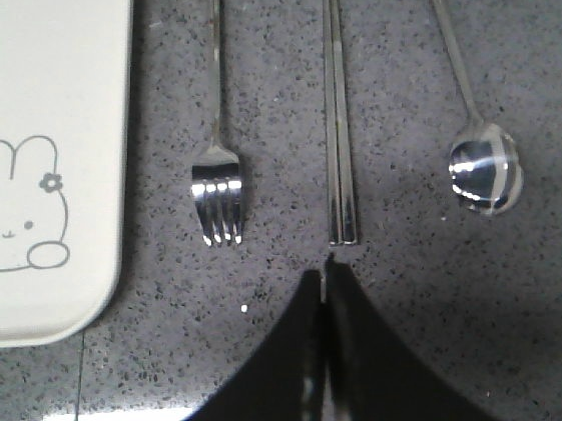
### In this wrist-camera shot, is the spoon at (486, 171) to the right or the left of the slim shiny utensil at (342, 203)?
Right.

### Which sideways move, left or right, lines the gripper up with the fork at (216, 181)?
Left.

